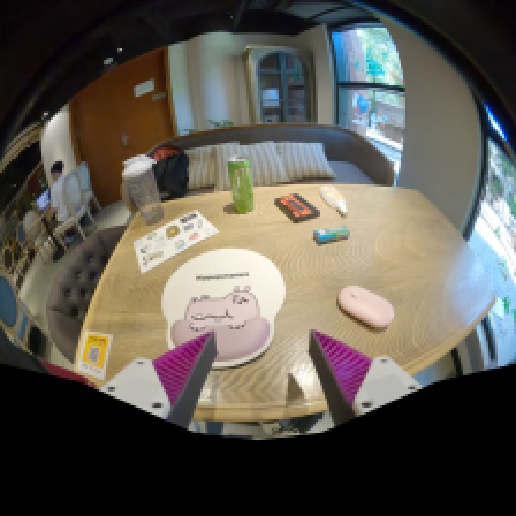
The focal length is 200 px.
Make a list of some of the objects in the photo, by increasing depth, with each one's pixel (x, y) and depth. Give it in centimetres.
- small white object: [137, 385]; 6.9 cm
- small white object: [385, 381]; 6.9 cm
- pink computer mouse: [365, 305]; 28.9 cm
- hippo mouse pad: [236, 296]; 34.8 cm
- blue green battery: [339, 233]; 42.5 cm
- green drink can: [238, 167]; 45.4 cm
- black red cassette tape: [293, 206]; 52.3 cm
- small white object: [330, 194]; 55.5 cm
- striped pillow: [266, 167]; 116.6 cm
- striped pillow: [300, 160]; 118.6 cm
- black backpack: [171, 173]; 119.9 cm
- striped pillow: [201, 160]; 129.1 cm
- gray sofa: [353, 160]; 130.0 cm

